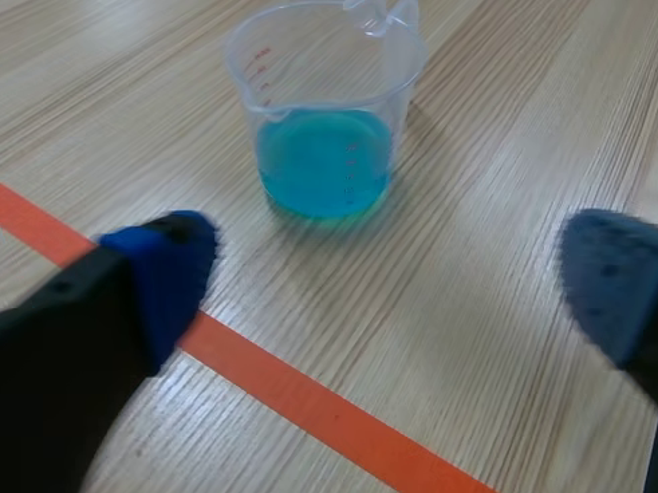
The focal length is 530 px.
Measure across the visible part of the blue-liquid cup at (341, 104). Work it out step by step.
True size ≈ 7.7 cm
Opposite edges: (248, 121), (411, 92)
Size in pixels = √((411 - 248)² + (121 - 92)²) = 166 px
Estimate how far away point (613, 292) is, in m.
0.099
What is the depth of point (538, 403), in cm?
22.3
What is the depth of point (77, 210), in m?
0.285
